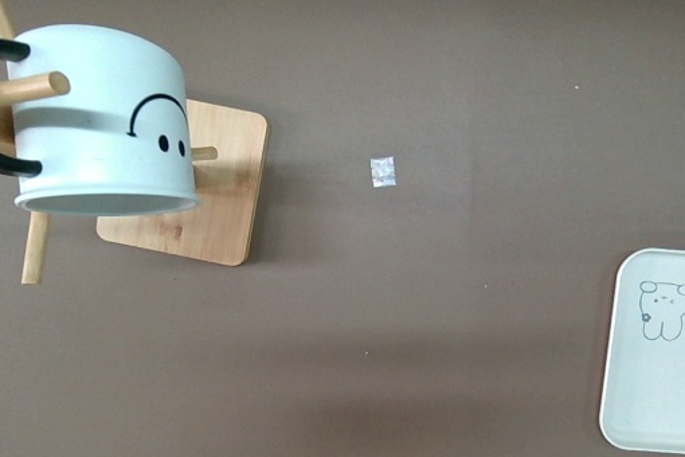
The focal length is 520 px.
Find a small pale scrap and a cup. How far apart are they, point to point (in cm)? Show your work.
Small pale scrap: pixel (383, 171), depth ~ 54.9 cm
Cup: pixel (100, 118), depth ~ 26.6 cm
Gap in the image plane ~ 14.6 cm
Depth gap = 54.9 - 26.6 = 28.3 cm
Total distance = sqrt(gap in the image plane**2 + depth gap**2) = sqrt(14.6**2 + 28.3**2) = 31.8 cm
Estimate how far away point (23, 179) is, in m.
0.269
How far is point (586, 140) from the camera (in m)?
0.542
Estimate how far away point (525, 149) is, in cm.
54.4
